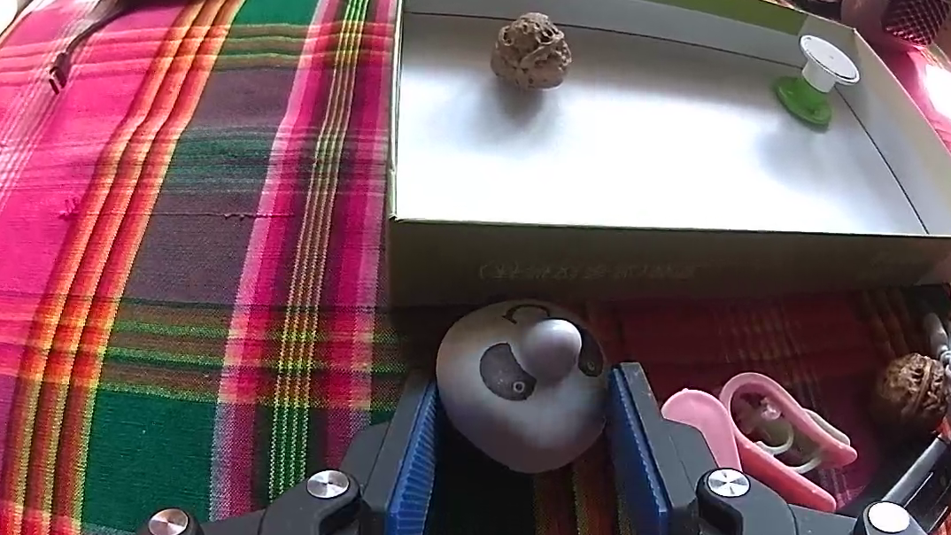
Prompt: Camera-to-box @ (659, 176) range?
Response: 19.0 cm

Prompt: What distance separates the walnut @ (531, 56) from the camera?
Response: 18.2 cm

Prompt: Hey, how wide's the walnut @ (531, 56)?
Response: 2.8 cm

